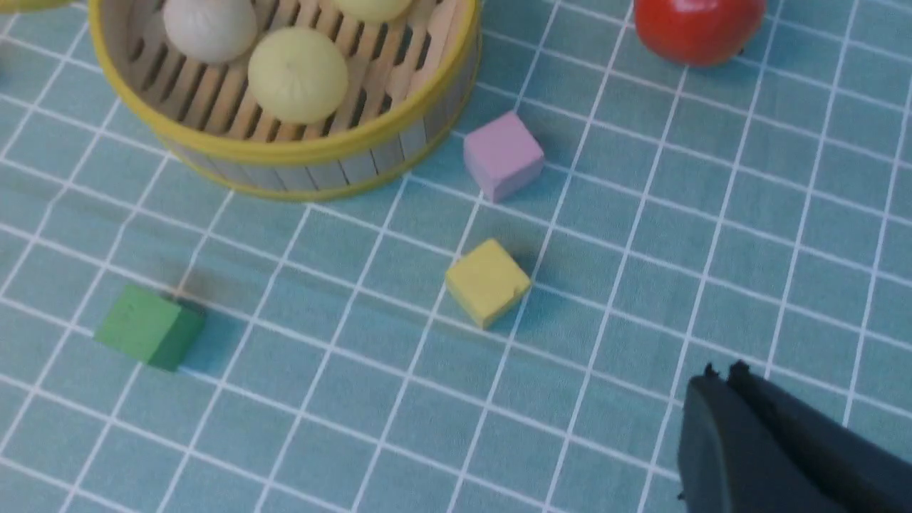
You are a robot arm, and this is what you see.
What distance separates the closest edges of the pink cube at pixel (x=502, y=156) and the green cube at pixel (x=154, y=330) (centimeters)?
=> approx. 17.8 centimeters
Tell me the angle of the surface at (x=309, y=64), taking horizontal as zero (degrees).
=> approx. 21 deg
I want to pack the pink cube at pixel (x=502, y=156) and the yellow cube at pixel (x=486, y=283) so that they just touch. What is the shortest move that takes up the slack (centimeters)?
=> approx. 3.7 centimeters
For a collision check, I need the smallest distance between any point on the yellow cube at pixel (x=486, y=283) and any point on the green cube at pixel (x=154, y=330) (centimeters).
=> approx. 14.2 centimeters
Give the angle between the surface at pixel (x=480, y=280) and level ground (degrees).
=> approx. 1 deg
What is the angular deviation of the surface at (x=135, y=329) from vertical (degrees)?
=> approx. 88 deg
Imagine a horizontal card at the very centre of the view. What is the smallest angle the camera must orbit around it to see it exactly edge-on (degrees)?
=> approx. 71 deg
